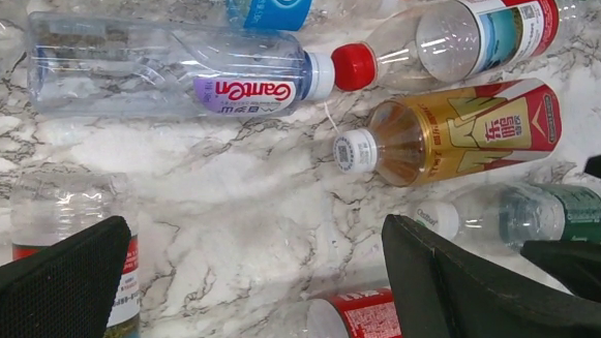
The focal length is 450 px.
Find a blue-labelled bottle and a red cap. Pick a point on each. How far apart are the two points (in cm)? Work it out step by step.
Blue-labelled bottle: pixel (121, 68), depth ≈ 28.2 cm
Red cap: pixel (353, 56), depth ≈ 30.3 cm
Difference across the image ≈ 15.0 cm
Depth difference = 30.3 - 28.2 = 2.1 cm
Total distance = sqrt(difference across the image^2 + depth difference^2) = sqrt(15.0^2 + 2.1^2) = 15.1 cm
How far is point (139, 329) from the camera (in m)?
0.243
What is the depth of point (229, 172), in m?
0.312
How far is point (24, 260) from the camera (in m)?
0.101
